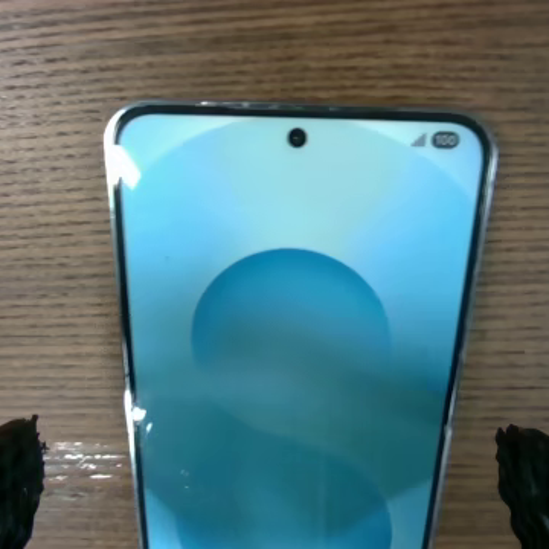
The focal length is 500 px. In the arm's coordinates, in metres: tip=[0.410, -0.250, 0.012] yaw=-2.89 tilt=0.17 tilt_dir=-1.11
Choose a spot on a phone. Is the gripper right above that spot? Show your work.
Phone: pixel (299, 212)
Going straight down, the gripper lands at: (279, 409)
Offset right in the image: about 0.004 m
Offset up in the image: about 0.044 m
Image right, in the arm's axes = (cos(yaw), sin(yaw)) = (cos(-2.89), sin(-2.89)) = (-0.969, -0.249)
Image up, in the arm's axes = (-sin(yaw), cos(yaw)) = (0.249, -0.969)
Move = offset right * image right + offset up * image up = 0.004 * (-0.969, -0.249) + 0.044 * (0.249, -0.969) = (0.007, -0.044) m
New position = tip + move = (0.410, -0.250) + (0.007, -0.044) = (0.417, -0.294) m
Distance to move = sqrt(0.007^2 + (-0.044)^2) = 0.045 m
Lined up (within 0.02 m)? 0.045 >= 0.02, so no
